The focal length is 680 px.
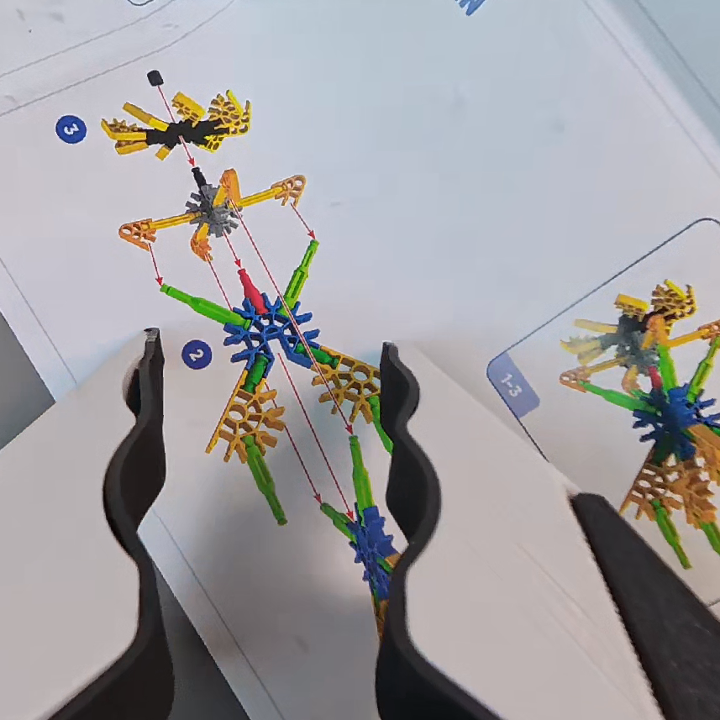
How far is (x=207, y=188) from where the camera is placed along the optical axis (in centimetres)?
16.2

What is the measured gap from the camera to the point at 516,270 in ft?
0.50

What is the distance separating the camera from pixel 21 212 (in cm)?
14.8

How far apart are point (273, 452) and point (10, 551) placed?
76 mm

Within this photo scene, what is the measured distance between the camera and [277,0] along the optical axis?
166 mm

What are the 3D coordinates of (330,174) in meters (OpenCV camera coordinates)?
(-0.008, -0.043, 0.164)

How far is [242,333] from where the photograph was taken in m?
0.15

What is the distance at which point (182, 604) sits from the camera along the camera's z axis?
135 mm

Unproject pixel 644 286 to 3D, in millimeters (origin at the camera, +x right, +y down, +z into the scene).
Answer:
(55, -13, 144)

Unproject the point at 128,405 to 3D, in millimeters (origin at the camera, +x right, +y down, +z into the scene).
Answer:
(-39, 8, 109)

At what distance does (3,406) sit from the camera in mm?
136

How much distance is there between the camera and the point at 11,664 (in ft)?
0.21

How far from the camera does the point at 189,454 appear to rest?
14.4 cm
